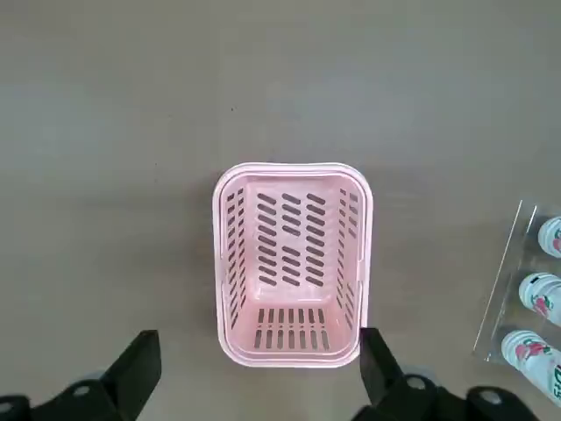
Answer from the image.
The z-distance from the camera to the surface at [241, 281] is 55.1 centimetres.
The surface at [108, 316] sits 61.9 centimetres from the camera.
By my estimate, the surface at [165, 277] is 60.3 centimetres from the camera.
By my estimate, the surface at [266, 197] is 57.1 centimetres from the camera.
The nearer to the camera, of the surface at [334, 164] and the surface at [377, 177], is the surface at [334, 164].
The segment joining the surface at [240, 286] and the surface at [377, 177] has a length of 28.6 centimetres.
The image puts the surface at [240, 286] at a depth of 54.3 centimetres.
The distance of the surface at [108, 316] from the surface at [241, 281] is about 27.4 centimetres.
